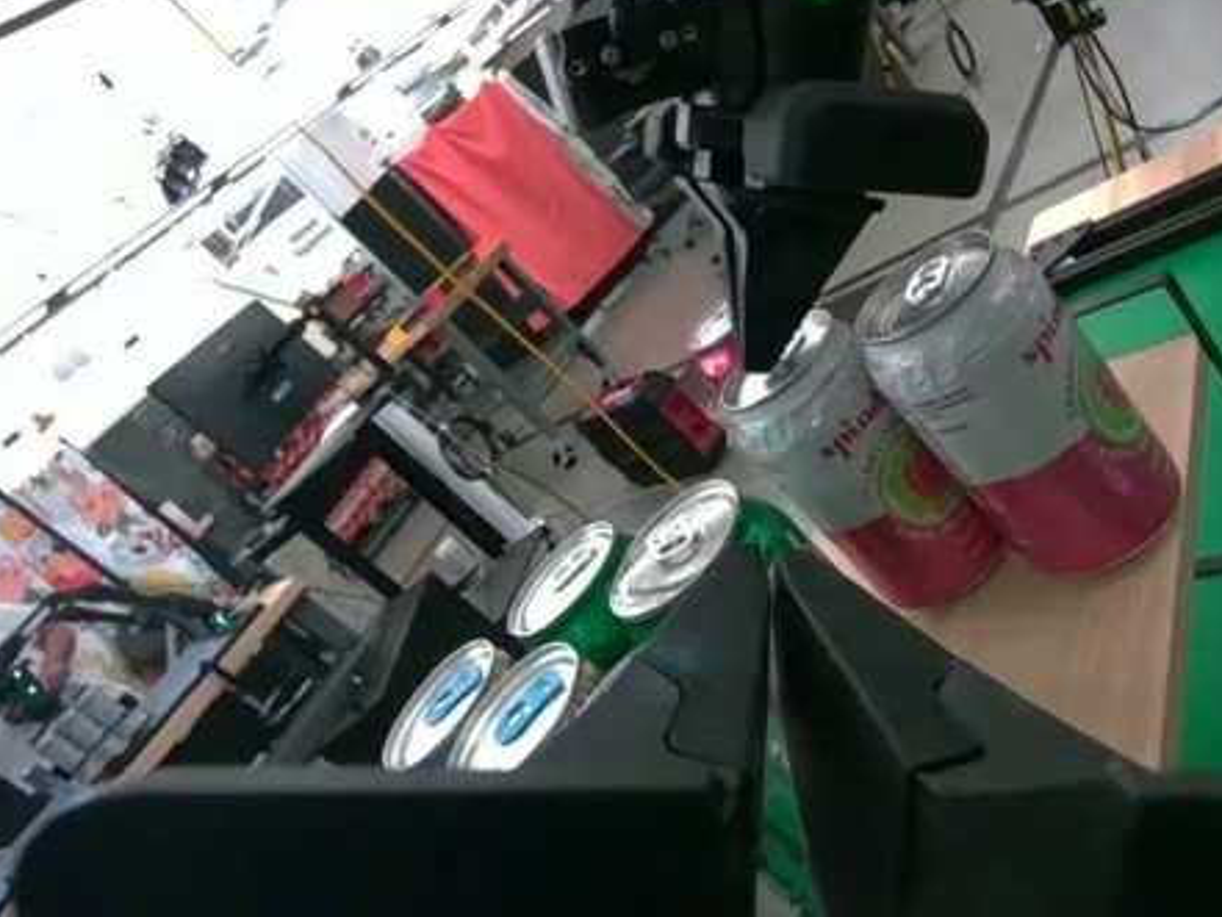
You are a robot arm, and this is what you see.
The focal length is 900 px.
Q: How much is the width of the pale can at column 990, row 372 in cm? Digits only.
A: 5.9
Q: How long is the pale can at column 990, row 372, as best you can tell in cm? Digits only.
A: 12.2
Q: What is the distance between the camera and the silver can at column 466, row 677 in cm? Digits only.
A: 29.9
